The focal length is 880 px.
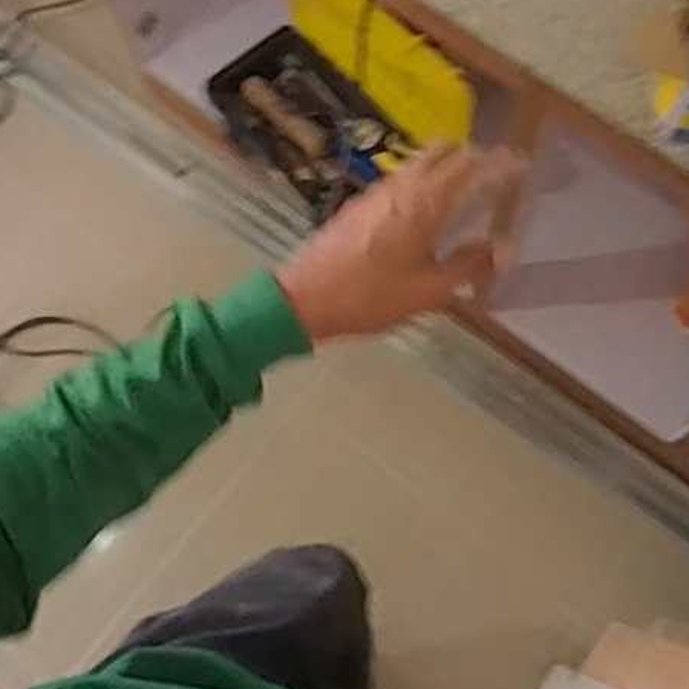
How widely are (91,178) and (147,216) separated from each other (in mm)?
154

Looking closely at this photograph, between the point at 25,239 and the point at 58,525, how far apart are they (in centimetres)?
136.9

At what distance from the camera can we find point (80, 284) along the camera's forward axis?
180.4 cm

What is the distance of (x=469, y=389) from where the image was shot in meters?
1.531

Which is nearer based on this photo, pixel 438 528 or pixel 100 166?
pixel 438 528

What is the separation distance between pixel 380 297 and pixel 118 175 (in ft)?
4.908

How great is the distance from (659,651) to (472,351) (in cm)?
55.0

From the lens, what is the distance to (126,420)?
0.470 metres

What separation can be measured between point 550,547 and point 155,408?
45.81 inches

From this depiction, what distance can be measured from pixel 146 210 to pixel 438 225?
1.496 metres

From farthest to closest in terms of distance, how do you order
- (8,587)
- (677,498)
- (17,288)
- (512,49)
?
(17,288), (677,498), (512,49), (8,587)

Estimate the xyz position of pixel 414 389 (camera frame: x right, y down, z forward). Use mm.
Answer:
(122, 78, 1536)

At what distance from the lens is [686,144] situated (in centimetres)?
74.7

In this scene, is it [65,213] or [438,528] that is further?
[65,213]

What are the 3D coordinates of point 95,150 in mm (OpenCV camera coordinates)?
(-529, -414, 1894)

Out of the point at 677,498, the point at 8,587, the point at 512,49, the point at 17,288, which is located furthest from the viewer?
the point at 17,288

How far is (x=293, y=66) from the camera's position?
1458 mm

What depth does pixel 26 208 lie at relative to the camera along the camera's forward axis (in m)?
1.733

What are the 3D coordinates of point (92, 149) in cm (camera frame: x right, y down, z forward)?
(-53.5, -41.7, 189.2)

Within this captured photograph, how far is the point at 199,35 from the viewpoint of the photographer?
5.756ft

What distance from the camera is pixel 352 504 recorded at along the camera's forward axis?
154.4cm

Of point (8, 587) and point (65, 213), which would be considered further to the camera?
point (65, 213)

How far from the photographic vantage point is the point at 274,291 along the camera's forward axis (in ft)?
1.620
